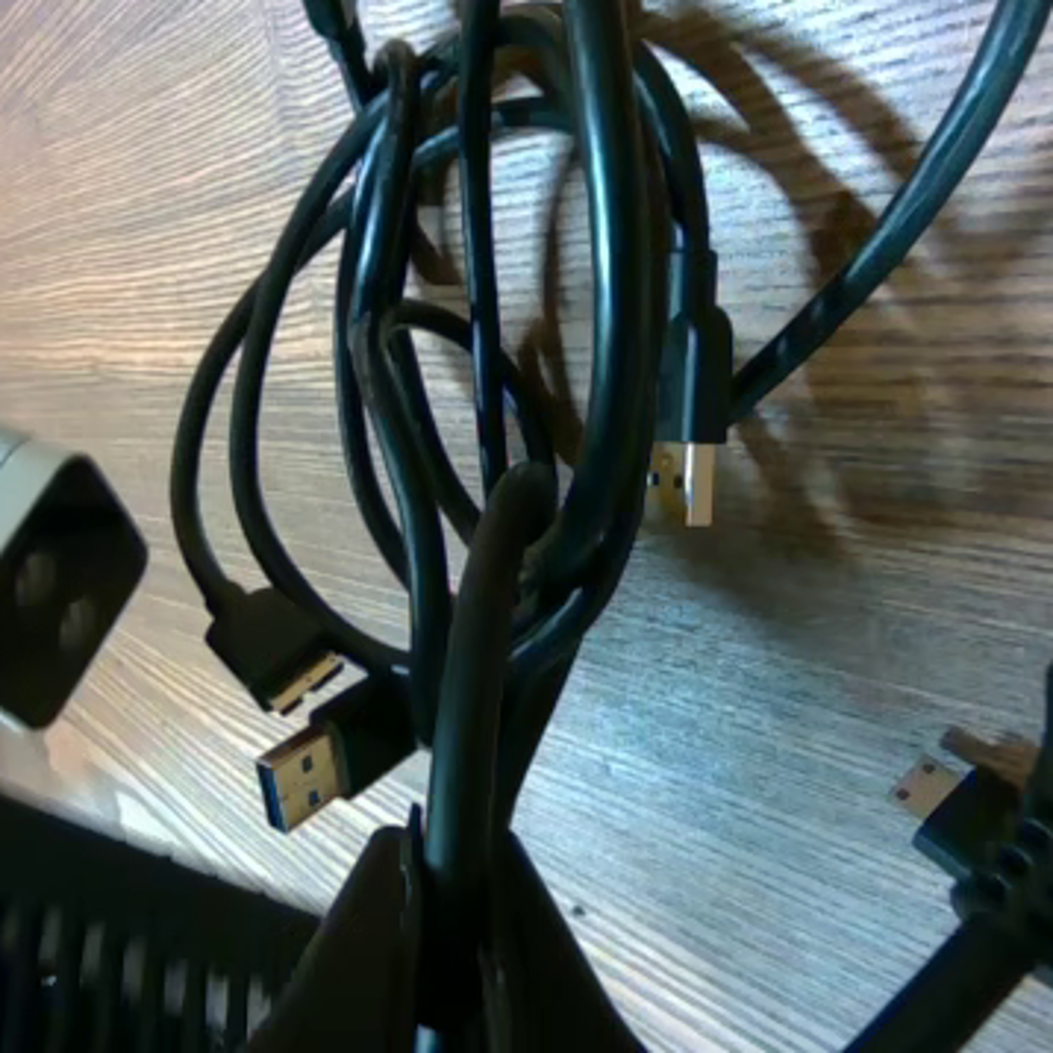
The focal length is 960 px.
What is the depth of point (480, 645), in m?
0.09
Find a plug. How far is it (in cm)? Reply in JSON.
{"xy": [698, 351], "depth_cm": 12.4}
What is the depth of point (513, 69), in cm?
17.3
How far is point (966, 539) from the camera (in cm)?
13.9
